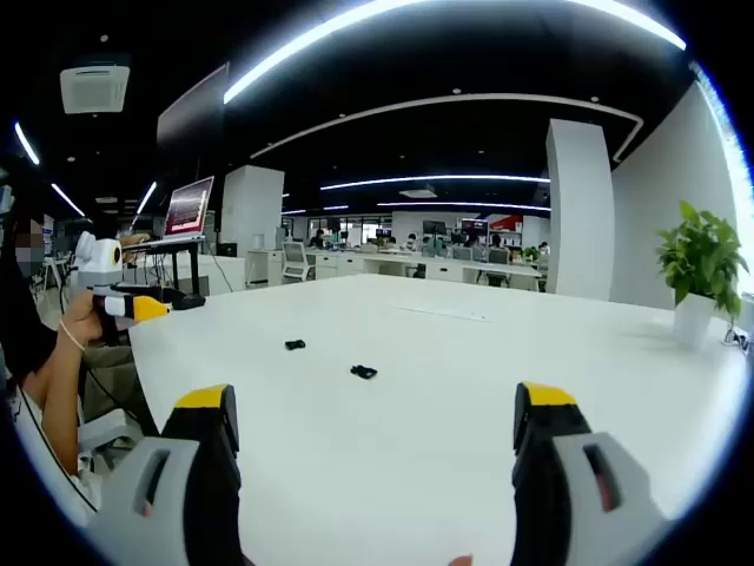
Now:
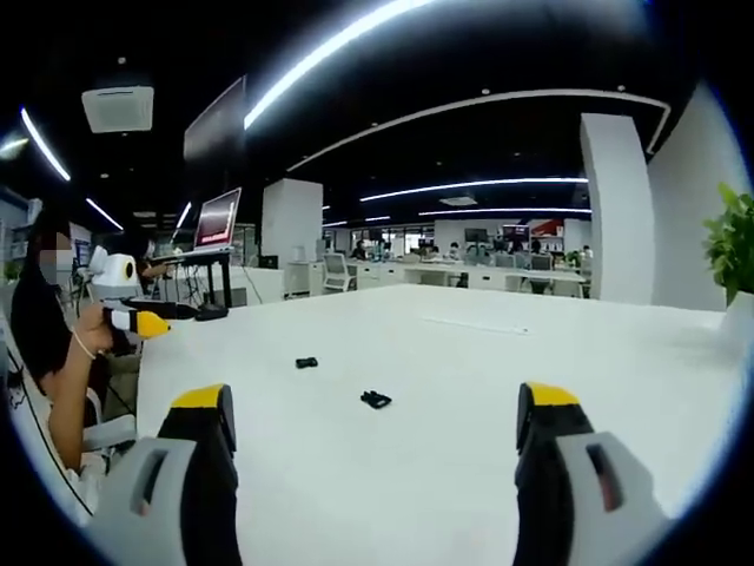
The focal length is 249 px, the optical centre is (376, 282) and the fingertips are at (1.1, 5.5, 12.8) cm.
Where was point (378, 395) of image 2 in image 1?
[369, 369]
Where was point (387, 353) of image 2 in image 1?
[365, 336]
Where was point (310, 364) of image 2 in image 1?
[298, 346]
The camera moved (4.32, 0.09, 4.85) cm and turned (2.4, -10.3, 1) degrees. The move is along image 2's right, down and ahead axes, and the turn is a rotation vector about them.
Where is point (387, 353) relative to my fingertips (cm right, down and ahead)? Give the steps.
In image 1: (365, 336)
Lens distortion: small
Corrected for the turn = (365, 336) rotated by (-2.4, 10.3, -1) degrees = (411, 347)
Disparity in x = 411 - 387 = 24 px
Pixels from centre = 411 - 376 = 35 px
Depth = (focal length · move right - pixels from centre · move ahead) / disparity = (249 · 4.32 - 35 · 4.85) / 24 = (1075.68 - 169.75) / 24 = 905.93 / 24 = 37.7 cm
Right of the camera ≈ 1.7 cm
Down from the camera ≈ 11.0 cm
From the fingertips = (right, down, depth) - fingertips = (1.7, 11.0, 37.7) - (1.1, 5.5, 12.8) = (0.6, 5.5, 24.9) cm
Is that point where the fingertips would close? no
